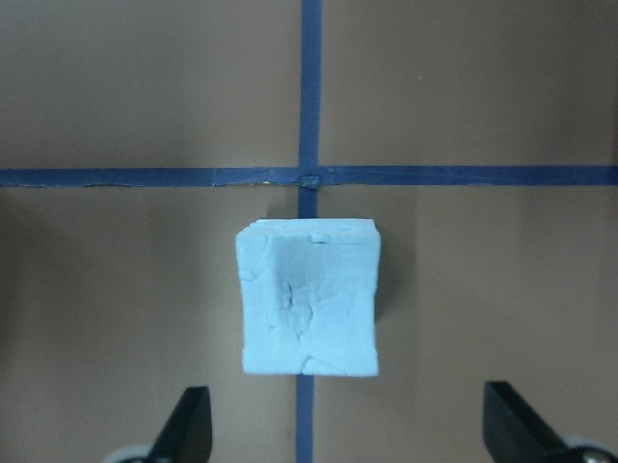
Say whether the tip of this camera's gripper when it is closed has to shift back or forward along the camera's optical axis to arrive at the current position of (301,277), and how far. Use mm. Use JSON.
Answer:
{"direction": "forward", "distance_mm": 20}

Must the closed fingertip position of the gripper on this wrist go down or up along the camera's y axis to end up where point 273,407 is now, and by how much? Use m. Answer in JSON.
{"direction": "down", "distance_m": 0.040}

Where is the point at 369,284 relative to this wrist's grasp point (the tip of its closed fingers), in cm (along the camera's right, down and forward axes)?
(1.1, -3.7, 1.9)

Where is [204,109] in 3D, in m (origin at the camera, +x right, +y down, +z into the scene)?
(-0.055, -0.062, 0.229)

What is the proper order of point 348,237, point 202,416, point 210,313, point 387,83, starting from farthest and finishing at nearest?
point 210,313 > point 387,83 > point 348,237 > point 202,416

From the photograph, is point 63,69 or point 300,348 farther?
point 63,69

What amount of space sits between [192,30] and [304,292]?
144mm

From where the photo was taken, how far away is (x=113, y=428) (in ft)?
0.850

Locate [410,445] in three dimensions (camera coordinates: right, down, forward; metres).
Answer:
(0.055, 0.118, 0.246)

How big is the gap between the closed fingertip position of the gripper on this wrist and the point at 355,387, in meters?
0.089

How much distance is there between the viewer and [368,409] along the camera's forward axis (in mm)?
245

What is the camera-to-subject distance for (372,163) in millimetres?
226

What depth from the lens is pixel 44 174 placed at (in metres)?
0.240

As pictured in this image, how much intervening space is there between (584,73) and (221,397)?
9.83 inches

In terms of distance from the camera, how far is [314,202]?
23.2cm

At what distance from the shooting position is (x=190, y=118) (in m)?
0.231

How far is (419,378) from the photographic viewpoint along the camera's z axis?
24.0 cm

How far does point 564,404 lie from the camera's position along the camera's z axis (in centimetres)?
23.6

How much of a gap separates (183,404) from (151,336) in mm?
129

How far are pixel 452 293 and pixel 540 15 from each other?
0.140 metres

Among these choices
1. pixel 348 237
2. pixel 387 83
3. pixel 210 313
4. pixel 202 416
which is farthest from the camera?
pixel 210 313

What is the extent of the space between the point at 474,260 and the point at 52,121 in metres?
0.232

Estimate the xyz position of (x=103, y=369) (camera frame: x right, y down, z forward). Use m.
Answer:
(-0.117, 0.079, 0.254)

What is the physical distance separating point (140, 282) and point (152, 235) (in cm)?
2.7

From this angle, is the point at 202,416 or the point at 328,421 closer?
the point at 202,416

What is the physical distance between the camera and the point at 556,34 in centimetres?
21.1

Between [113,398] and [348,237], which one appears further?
[113,398]
